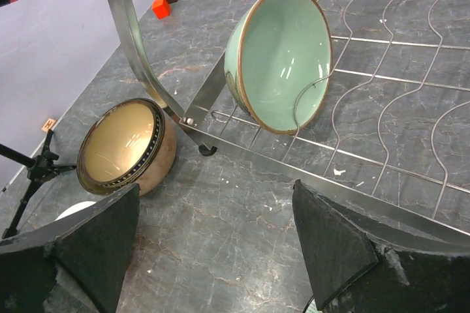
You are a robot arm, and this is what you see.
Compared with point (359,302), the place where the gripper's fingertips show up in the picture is higher.
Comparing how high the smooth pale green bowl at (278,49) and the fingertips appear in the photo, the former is higher.
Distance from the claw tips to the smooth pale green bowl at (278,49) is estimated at 0.18 metres.
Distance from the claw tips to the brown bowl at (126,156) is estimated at 0.25 metres.
